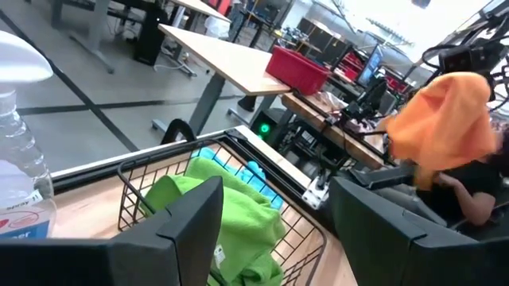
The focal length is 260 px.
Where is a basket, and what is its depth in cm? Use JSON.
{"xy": [290, 67], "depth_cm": 199.4}
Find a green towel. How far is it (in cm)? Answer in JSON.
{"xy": [251, 231], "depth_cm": 36.3}
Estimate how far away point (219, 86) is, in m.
1.794
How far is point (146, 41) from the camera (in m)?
3.127
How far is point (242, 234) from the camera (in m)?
0.360
